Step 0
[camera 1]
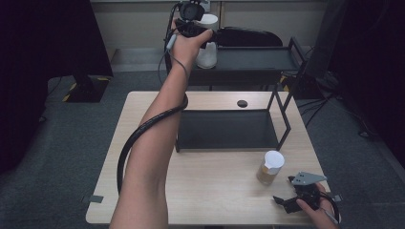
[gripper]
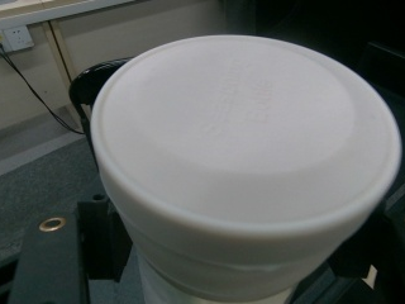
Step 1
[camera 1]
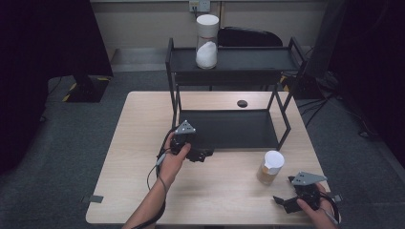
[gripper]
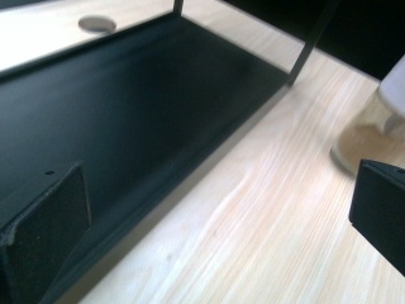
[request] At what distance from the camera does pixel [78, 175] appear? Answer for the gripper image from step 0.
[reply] About 1.34 metres.
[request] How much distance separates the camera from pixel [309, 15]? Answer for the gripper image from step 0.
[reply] Somewhere near 1.24 metres.
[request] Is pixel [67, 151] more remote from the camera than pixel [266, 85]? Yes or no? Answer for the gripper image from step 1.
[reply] no
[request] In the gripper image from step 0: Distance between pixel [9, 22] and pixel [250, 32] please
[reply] approx 1.12 metres
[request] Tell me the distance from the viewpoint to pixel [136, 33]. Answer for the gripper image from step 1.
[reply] 0.35 metres from the camera.
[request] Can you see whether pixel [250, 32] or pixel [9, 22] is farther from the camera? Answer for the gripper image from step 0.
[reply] Pixel [250, 32] is the more distant one.
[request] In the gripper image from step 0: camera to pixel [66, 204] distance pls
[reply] Roughly 1.22 metres from the viewpoint.
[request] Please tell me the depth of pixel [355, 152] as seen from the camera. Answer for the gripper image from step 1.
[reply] I'd estimate 0.27 metres.
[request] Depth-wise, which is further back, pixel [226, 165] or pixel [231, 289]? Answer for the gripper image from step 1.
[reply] That's pixel [226, 165].
